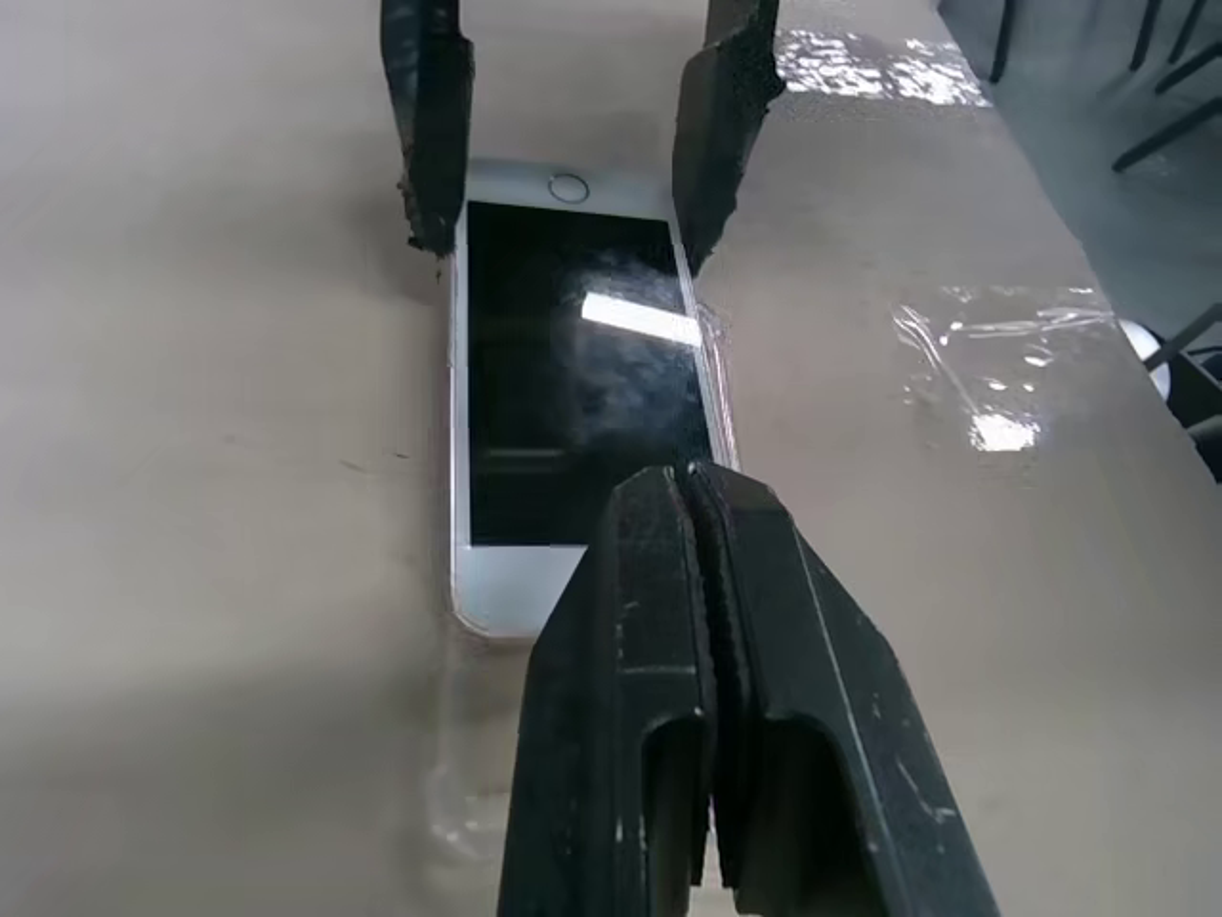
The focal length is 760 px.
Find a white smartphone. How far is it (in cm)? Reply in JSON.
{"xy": [579, 367], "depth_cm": 16.2}
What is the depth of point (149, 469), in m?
0.143
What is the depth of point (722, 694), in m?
0.062
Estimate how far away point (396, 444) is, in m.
0.152
